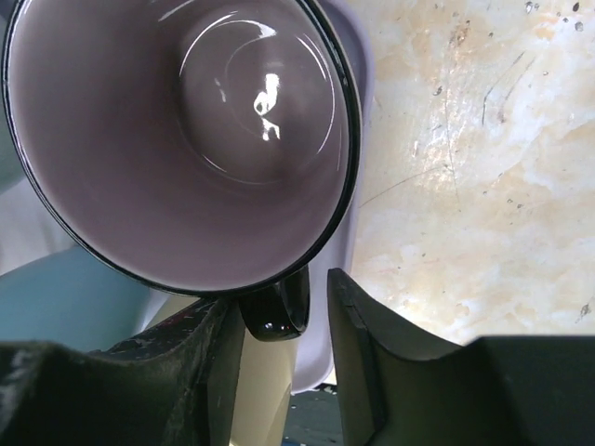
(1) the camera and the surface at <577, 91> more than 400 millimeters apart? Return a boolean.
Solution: false
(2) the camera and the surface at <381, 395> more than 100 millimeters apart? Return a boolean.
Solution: false
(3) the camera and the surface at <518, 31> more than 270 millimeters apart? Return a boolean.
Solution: false
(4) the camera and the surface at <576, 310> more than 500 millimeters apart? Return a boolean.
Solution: false
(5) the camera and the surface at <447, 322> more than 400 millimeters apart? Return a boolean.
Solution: false
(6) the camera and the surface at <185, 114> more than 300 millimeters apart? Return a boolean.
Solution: false
